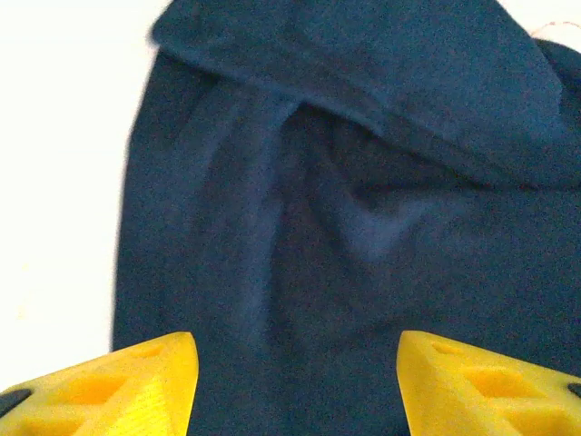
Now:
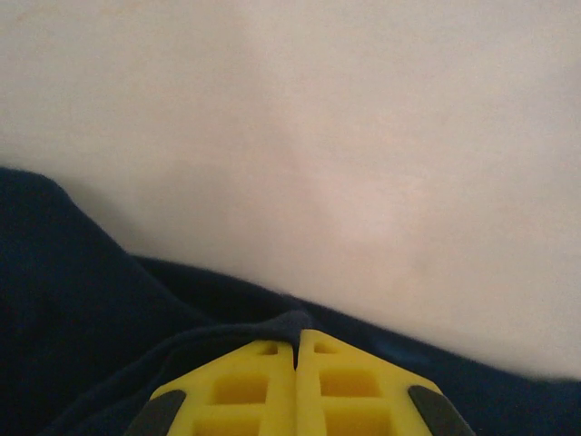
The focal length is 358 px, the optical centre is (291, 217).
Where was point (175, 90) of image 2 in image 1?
out of view
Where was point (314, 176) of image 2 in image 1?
out of view
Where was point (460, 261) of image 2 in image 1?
out of view
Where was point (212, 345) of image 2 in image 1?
moved
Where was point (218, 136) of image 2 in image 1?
out of view
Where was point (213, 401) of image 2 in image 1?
on the gripper
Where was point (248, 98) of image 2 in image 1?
out of view
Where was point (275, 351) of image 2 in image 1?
on the gripper
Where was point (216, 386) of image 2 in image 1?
on the gripper
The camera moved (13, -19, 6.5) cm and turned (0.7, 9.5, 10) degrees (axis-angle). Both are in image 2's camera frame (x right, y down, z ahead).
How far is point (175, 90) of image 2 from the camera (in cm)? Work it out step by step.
Match in image 1: out of view, so can't triangulate
Depth ≈ 12.4 cm
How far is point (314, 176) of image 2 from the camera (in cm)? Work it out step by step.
Match in image 1: out of view, so can't triangulate
Depth ≈ 14.0 cm
